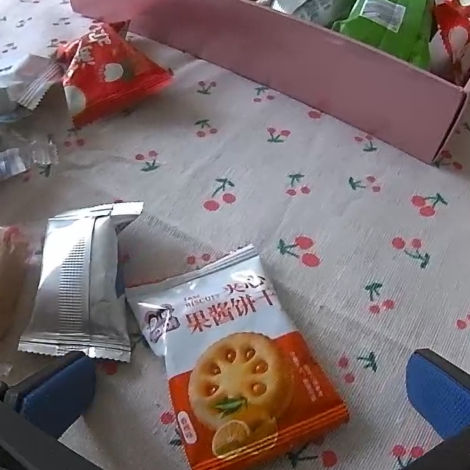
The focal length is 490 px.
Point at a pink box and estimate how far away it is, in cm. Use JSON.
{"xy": [409, 108], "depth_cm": 21.0}
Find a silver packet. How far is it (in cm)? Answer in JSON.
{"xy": [80, 299], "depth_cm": 15.4}
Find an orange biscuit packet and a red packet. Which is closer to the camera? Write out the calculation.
Orange biscuit packet: at (250, 396), depth ≈ 14.0 cm
Red packet: at (109, 76), depth ≈ 21.8 cm
Compare the depths: 14.0 < 21.8
Closer to the camera: orange biscuit packet
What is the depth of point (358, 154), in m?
0.223
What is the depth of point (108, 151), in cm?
21.1
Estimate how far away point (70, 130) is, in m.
0.216
